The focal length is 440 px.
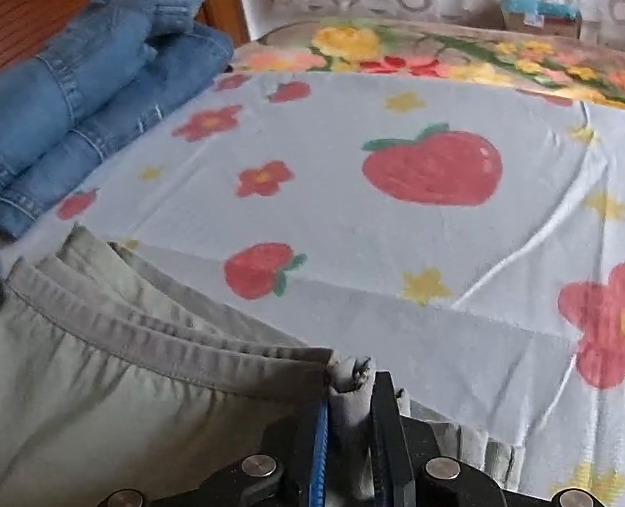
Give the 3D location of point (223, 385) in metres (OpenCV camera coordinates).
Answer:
(-0.031, 0.044, 0.141)

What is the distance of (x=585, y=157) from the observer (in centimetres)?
21.2

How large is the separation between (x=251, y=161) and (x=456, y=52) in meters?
0.975

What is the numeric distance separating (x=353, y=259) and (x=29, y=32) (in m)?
0.925

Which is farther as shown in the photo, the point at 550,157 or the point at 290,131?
the point at 290,131

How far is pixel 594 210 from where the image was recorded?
0.182 metres

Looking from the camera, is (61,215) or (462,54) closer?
(61,215)

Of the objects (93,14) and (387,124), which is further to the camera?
(93,14)

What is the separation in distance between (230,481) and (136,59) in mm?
322

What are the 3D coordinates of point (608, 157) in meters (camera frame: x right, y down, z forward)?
(0.173, -0.059, 0.210)

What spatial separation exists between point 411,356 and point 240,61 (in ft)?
3.599

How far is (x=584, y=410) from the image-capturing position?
0.119 m

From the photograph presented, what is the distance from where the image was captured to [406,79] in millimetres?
310

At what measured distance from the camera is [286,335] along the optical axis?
0.166 meters

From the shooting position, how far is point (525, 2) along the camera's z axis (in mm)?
1389

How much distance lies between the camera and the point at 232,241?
0.212m

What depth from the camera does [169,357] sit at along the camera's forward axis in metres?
0.150

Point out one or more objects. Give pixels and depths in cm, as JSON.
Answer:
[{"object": "strawberry-print sheet", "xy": [500, 240], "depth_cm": 18.1}]
